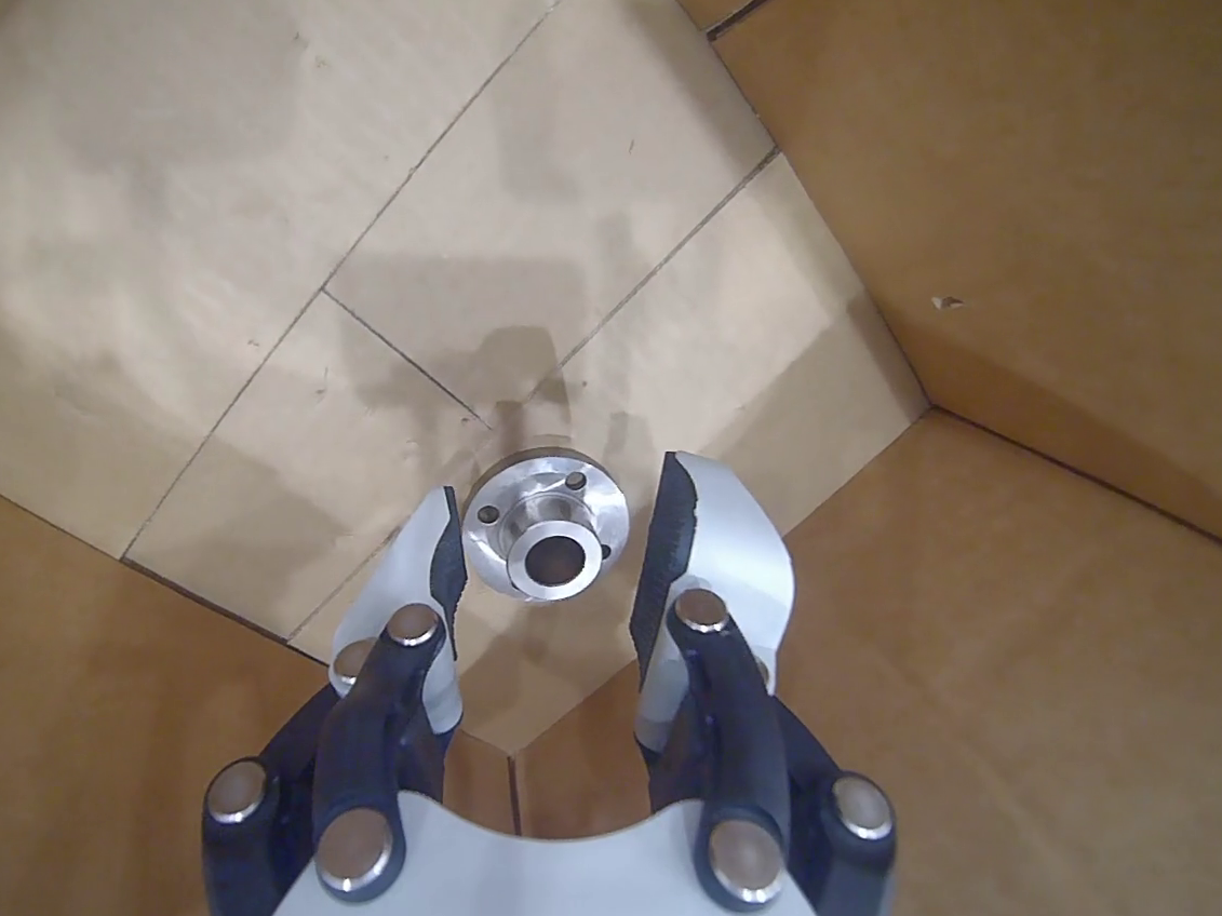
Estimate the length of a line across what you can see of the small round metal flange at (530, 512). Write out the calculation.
Real size ≈ 4.6 cm
Edges: (489, 471), (596, 578)
Size in the image = √((596 - 489)² + (578 - 471)²) = 151 px
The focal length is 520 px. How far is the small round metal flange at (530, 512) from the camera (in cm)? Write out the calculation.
Depth = focal length · real size / size in the image = 520 · 4.6 / 151 = 15.8 cm
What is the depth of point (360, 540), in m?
0.17
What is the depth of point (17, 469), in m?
0.14
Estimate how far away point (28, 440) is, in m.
0.14
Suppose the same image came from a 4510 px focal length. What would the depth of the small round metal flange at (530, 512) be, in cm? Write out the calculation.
Depth = focal length · real size / size in the image = 4510 · 4.6 / 151 = 137.4 cm
